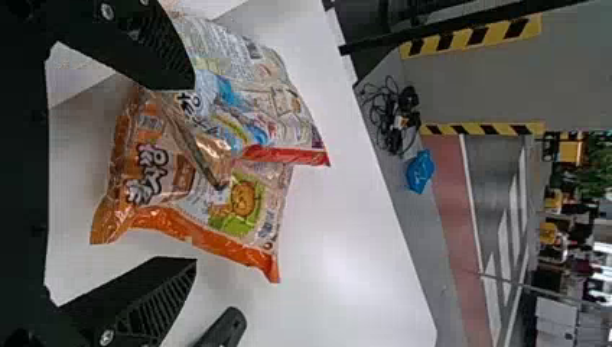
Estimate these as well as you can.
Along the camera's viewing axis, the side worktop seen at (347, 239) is 0.6 m out.
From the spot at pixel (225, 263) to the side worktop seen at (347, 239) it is 0.3 m.
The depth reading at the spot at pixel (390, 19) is 2.0 m.
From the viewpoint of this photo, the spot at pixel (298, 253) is 0.5 m away.
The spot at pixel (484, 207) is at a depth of 4.3 m.
